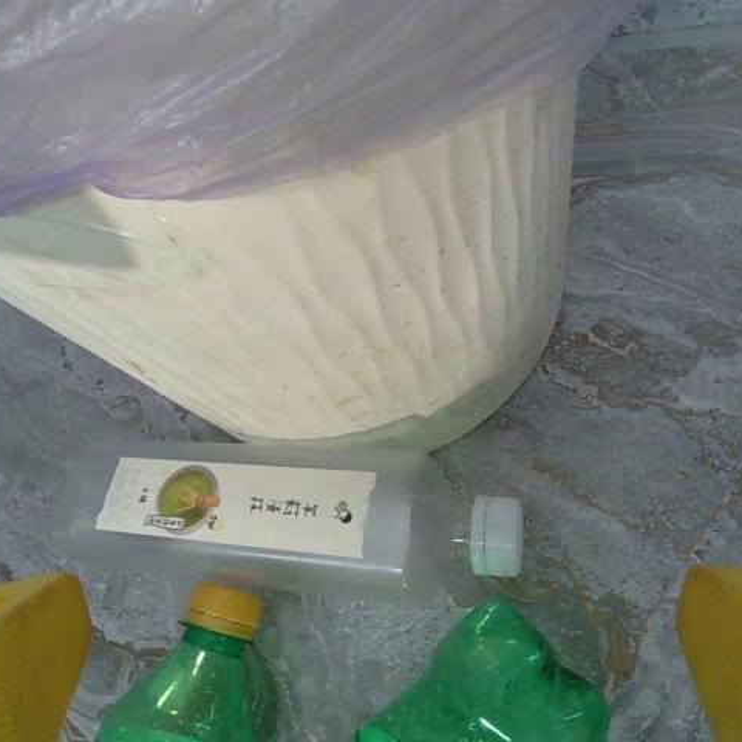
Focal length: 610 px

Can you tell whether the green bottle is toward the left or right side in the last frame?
right
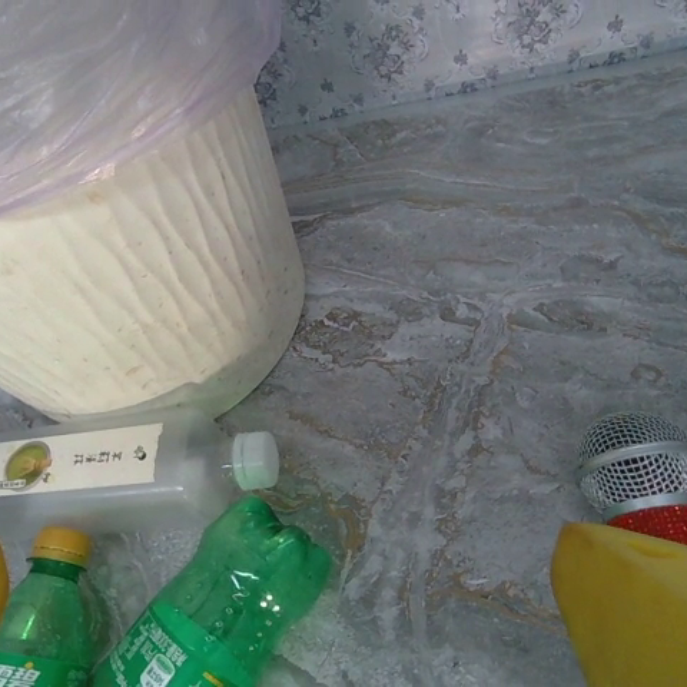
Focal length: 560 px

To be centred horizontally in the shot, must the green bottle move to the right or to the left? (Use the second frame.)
right
